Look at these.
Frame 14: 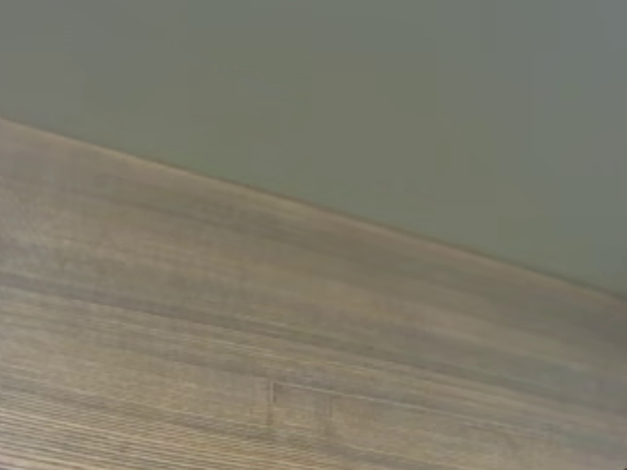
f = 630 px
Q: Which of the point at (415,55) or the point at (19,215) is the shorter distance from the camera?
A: point at (19,215)
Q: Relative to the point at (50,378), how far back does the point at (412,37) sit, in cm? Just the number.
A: 23.3
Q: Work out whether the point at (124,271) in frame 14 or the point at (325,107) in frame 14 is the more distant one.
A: point at (325,107) in frame 14
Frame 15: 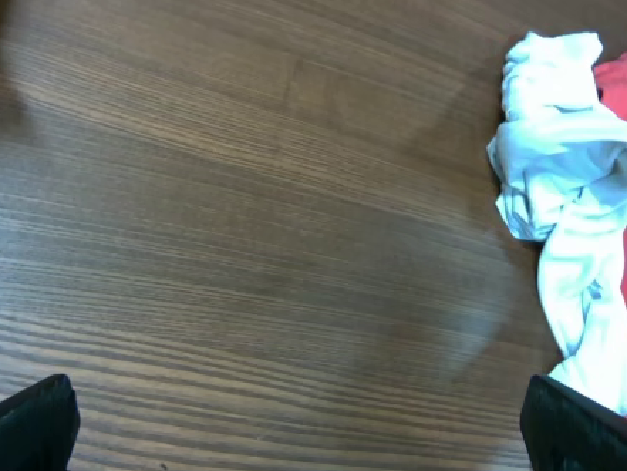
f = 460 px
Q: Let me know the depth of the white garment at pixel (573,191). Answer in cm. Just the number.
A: 38.9
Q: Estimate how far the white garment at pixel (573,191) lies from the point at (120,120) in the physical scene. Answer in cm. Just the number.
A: 35.7
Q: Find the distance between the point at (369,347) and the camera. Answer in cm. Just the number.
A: 31.3
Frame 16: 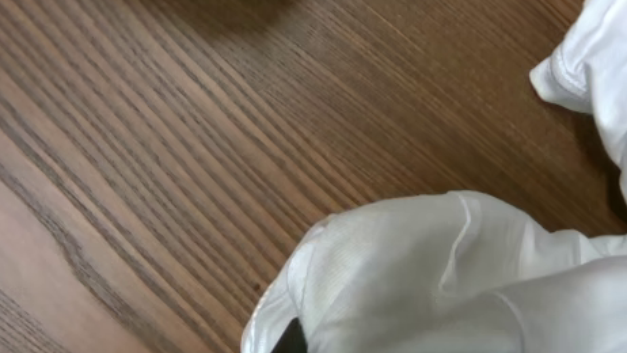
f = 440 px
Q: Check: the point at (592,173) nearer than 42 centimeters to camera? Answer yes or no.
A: Yes.
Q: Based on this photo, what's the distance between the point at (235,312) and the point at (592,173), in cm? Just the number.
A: 18.3
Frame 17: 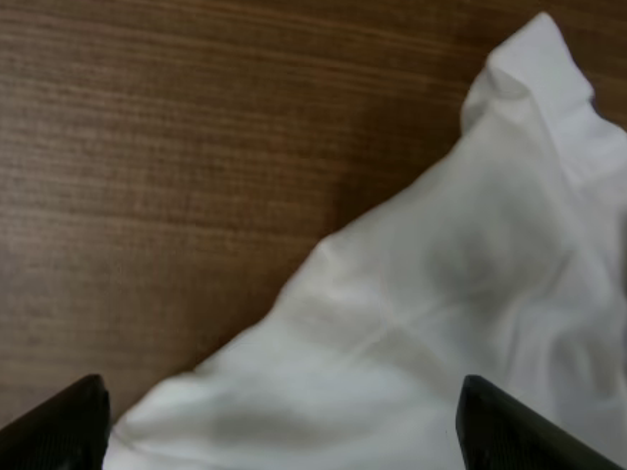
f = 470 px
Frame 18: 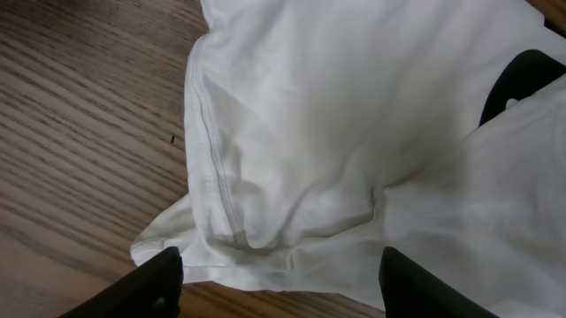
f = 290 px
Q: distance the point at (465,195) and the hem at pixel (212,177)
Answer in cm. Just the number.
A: 13.1
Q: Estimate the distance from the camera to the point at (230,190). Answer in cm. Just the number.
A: 15.5
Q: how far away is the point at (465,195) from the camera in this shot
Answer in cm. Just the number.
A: 14.5
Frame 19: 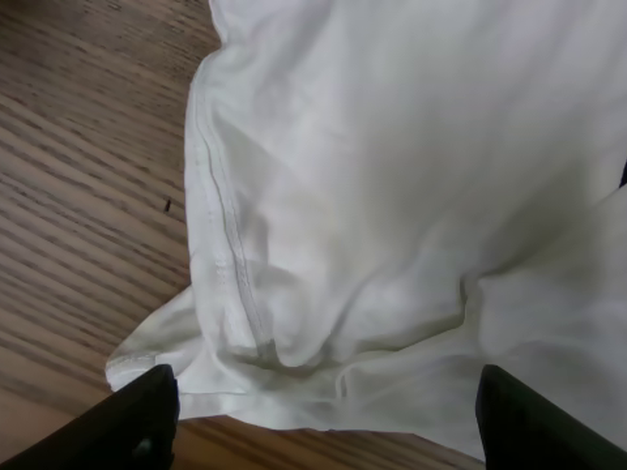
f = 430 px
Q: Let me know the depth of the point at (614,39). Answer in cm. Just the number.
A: 13.0
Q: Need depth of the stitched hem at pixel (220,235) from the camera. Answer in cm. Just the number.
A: 15.1
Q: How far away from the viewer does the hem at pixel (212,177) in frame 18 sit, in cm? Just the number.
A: 15.1
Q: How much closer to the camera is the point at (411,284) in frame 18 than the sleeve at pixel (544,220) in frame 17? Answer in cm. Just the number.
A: 9.8
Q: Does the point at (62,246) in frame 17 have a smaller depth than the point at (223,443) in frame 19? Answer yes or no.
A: Yes.
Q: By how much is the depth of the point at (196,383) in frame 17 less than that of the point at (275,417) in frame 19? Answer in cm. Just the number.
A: 2.8
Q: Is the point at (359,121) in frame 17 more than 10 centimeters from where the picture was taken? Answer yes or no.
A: Yes.
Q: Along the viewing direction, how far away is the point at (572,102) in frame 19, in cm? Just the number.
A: 13.7
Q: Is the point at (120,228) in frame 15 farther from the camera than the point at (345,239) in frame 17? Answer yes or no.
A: Yes.
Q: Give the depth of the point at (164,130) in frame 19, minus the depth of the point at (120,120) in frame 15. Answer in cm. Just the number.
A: -14.5
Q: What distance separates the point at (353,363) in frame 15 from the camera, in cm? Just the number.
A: 30.6
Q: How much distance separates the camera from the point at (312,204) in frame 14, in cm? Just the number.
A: 63.5
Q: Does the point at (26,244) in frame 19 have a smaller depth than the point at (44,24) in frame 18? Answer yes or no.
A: No.
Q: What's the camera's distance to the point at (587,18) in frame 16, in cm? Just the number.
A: 18.6
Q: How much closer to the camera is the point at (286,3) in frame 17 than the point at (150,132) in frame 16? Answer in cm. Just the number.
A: 5.7
